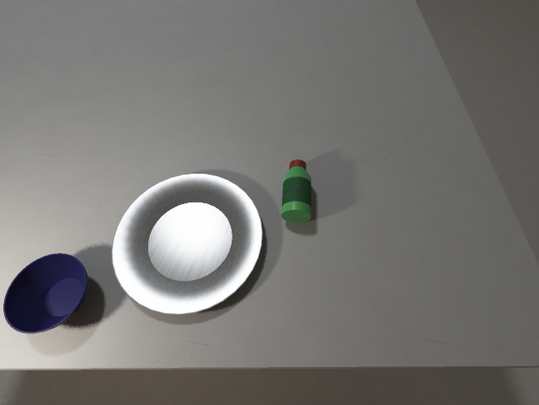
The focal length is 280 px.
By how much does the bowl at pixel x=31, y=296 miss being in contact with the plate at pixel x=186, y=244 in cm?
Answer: 3.3
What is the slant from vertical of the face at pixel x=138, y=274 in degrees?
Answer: 73
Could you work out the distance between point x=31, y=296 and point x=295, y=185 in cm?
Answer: 42.7
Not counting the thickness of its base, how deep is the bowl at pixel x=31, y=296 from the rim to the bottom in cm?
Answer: 4.1
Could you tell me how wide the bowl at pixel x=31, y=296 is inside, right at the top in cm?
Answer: 10.4
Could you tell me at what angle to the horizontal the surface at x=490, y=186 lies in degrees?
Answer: 0
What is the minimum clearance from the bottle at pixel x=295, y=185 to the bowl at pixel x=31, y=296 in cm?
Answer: 29.7
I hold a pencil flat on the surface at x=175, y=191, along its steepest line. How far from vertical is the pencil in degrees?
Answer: 73
